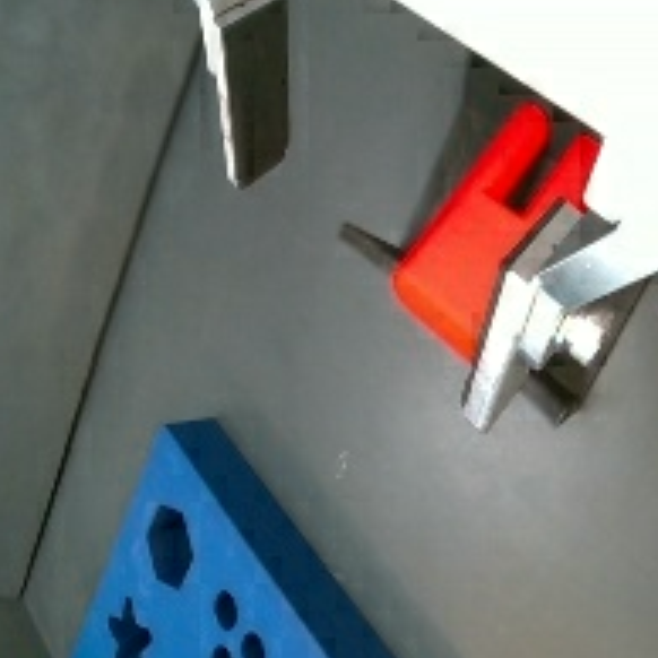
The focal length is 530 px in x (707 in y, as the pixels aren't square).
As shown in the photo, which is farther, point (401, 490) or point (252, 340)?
point (252, 340)

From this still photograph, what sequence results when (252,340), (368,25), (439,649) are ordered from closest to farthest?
1. (439,649)
2. (368,25)
3. (252,340)

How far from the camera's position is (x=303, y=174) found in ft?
1.194

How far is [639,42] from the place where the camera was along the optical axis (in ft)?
0.214

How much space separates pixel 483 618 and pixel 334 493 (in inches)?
4.21

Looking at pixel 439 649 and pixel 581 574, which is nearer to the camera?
pixel 581 574

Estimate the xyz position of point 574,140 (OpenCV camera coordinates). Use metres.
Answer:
(0.117, -0.067, 0.257)

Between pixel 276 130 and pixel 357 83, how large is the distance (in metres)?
0.209

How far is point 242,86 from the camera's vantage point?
0.138 meters

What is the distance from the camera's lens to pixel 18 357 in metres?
0.445

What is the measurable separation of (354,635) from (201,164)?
0.277 metres

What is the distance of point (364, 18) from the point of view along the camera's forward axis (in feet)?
1.132

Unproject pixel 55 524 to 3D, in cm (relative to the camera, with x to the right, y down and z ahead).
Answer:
(-25.9, 13.9, 49.2)

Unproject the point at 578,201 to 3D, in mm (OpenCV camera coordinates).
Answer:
(113, -43, 244)

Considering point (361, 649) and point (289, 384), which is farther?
point (289, 384)

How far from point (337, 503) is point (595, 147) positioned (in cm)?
21.1

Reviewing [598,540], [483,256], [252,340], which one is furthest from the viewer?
[252,340]

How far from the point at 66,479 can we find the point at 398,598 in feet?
1.092

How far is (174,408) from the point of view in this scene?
0.418 m

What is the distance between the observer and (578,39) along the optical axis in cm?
7.1

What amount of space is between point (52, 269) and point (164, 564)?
20.5 cm

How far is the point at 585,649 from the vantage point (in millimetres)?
268

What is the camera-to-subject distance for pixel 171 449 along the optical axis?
349mm
